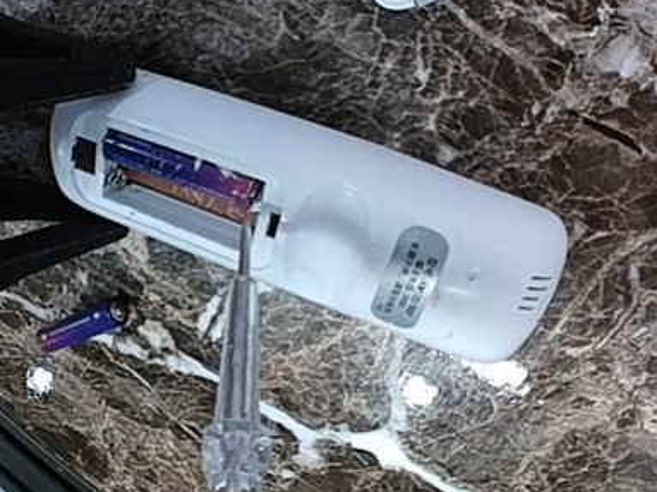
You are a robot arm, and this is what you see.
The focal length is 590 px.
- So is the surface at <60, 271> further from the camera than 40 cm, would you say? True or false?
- false
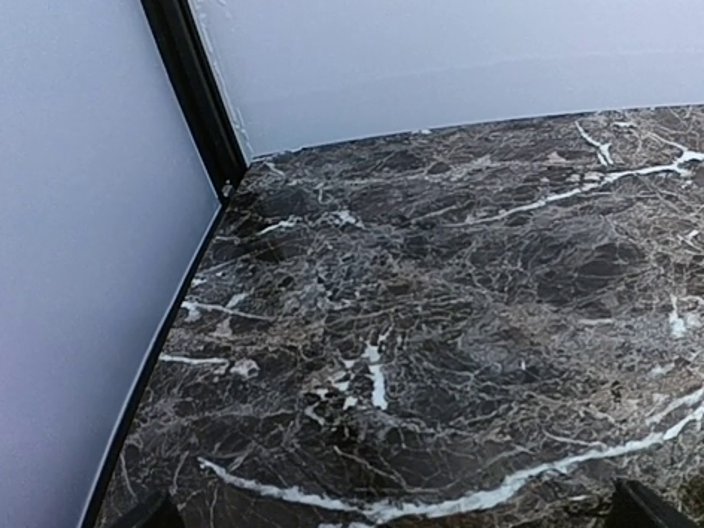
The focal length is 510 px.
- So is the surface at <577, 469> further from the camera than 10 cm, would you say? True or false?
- true
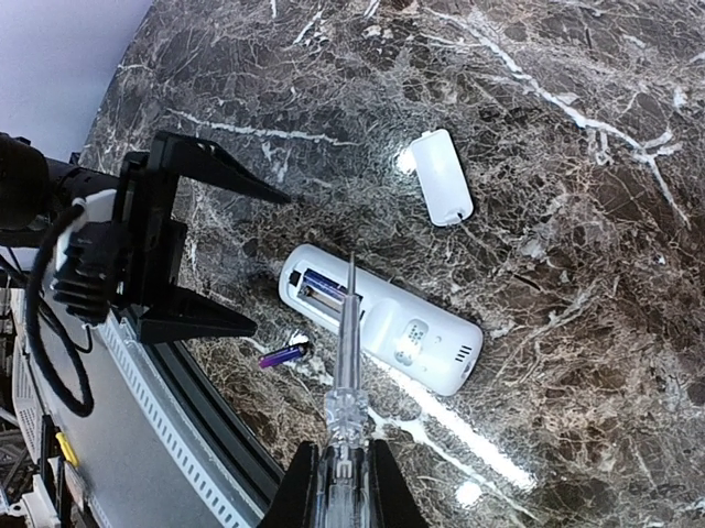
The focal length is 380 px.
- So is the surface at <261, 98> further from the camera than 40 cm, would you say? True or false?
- false
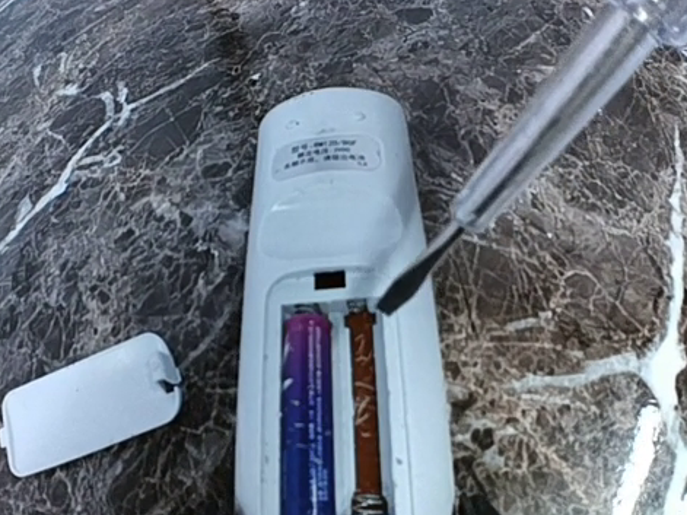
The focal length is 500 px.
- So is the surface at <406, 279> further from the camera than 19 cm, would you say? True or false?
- false
